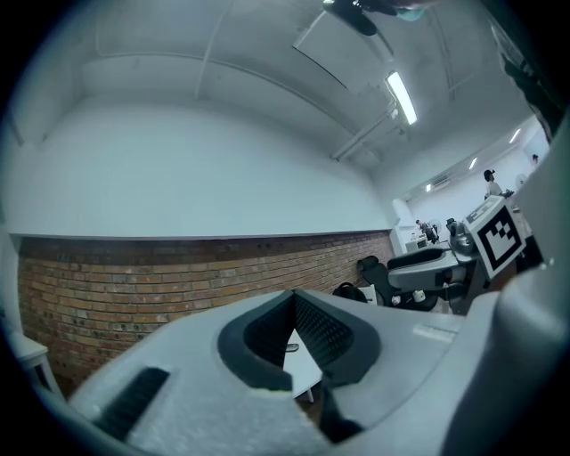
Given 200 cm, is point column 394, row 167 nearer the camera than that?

No.

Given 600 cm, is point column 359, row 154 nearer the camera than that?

Yes.

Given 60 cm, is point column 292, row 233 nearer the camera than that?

No.

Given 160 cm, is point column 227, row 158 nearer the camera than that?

Yes.

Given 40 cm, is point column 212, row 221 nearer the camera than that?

No.

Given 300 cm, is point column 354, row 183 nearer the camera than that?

Yes.

